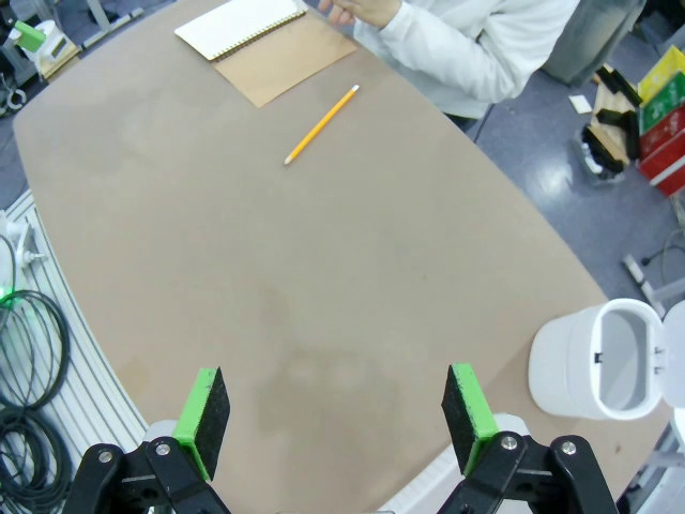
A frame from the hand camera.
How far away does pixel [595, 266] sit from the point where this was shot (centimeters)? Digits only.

151.2

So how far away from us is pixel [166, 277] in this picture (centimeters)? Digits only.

46.3

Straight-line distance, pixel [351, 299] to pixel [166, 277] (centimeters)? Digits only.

23.7

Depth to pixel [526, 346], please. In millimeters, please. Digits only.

468

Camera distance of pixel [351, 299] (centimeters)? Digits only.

47.1

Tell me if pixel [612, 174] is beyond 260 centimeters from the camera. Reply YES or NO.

NO

